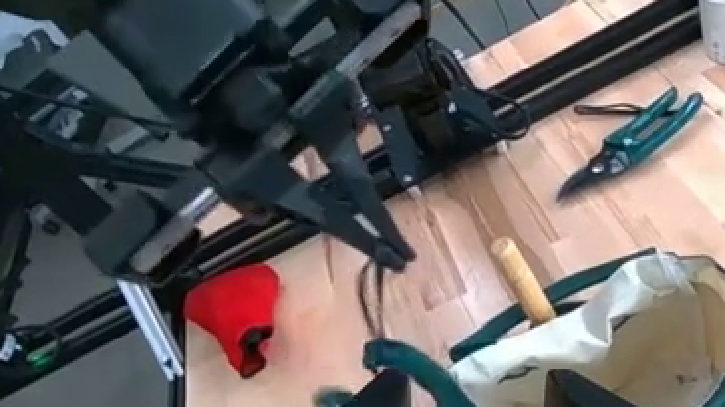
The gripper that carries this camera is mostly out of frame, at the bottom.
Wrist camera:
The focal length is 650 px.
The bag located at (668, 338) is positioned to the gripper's right.
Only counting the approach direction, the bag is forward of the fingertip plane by 11 inches.
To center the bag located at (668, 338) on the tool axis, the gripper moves 6 inches to the right and 5 inches down.
